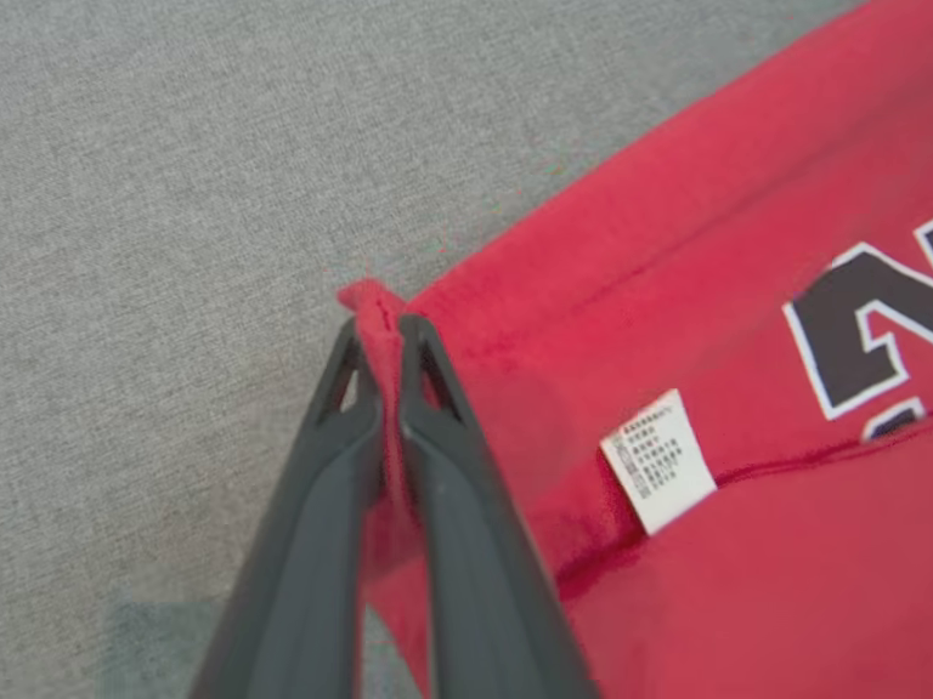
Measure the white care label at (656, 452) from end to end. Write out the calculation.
Physical size ≈ 2.8 cm
Edge pixels: (636, 415), (687, 510)
Size in pixels = √((687 − 636)² + (510 − 415)²) = 108 px
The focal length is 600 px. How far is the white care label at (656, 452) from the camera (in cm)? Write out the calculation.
Distance = focal length × physical size ÷ size in pixels = 600 × 2.8 ÷ 108 = 15.6 cm
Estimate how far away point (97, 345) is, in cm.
17.1
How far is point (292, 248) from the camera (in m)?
0.177
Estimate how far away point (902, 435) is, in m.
0.166
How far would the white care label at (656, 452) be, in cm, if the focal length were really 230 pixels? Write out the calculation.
Distance = focal length × physical size ÷ size in pixels = 230 × 2.8 ÷ 108 = 6.0 cm
